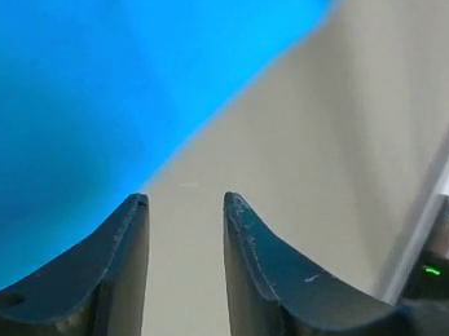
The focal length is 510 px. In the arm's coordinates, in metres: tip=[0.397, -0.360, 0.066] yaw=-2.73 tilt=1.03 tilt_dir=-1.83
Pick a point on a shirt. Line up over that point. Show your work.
Shirt: at (20, 25)
Where the gripper would land: (91, 182)
Offset right in the picture ≈ -0.027 m
Offset up in the picture ≈ 0.054 m
Picture right, in the arm's axes = (cos(yaw), sin(yaw)) = (cos(-2.73), sin(-2.73)) = (-0.916, -0.400)
Picture up, in the arm's axes = (-sin(yaw), cos(yaw)) = (0.400, -0.916)
Move = offset right * picture right + offset up * picture up = -0.027 * (-0.916, -0.400) + 0.054 * (0.400, -0.916) = (0.046, -0.039) m
Goal = tip + move = (0.397, -0.360) + (0.046, -0.039) = (0.443, -0.399) m
Length of the move = sqrt(0.046^2 + (-0.039)^2) = 0.060 m
Already lined up (within 0.02 m)? 0.060 >= 0.02, so no
